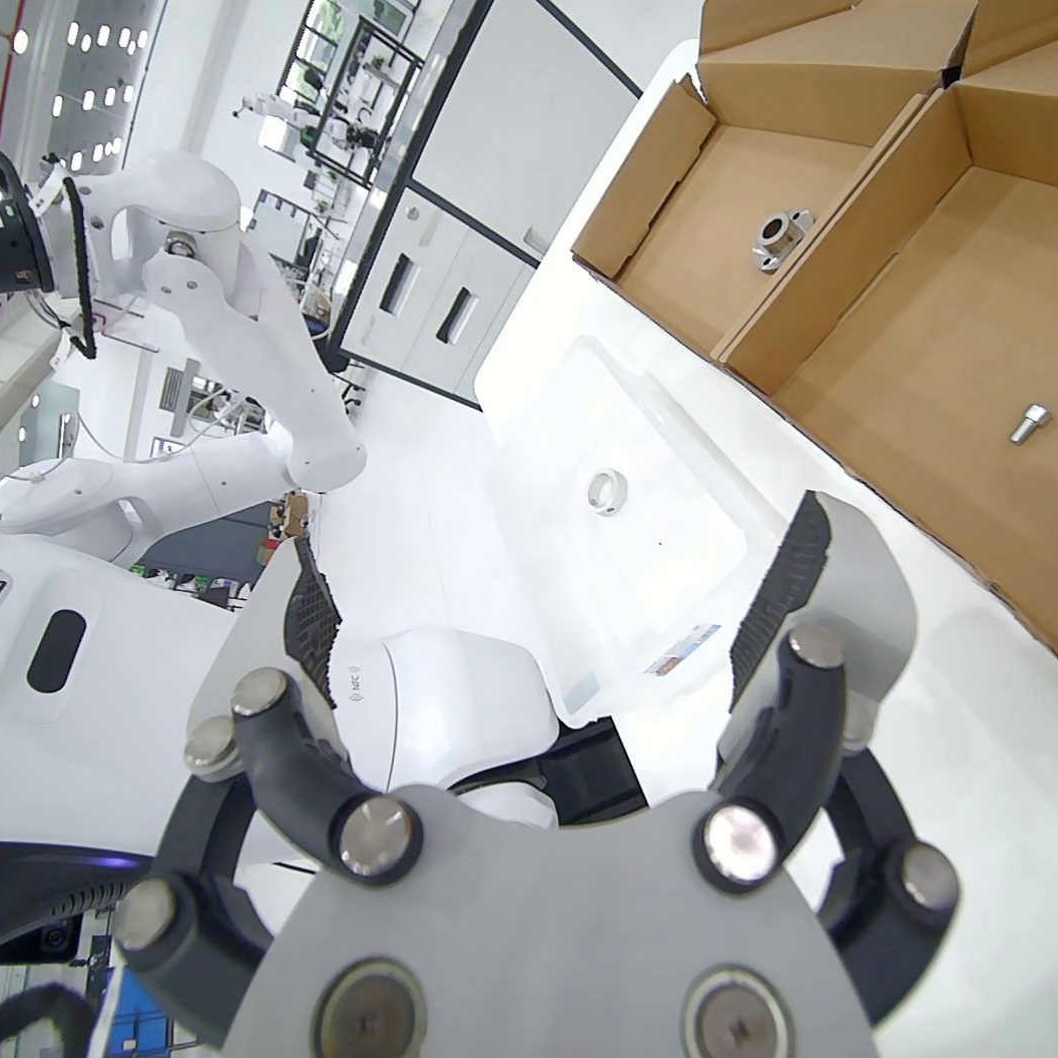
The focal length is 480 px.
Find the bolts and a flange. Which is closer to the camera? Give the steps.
Bolts: pixel (1030, 424), depth: about 23.9 cm
Flange: pixel (778, 239), depth: about 39.1 cm
Compare the depths: 23.9 < 39.1
Answer: bolts
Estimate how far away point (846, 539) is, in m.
0.083
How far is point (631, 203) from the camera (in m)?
0.551
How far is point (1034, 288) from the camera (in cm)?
25.4
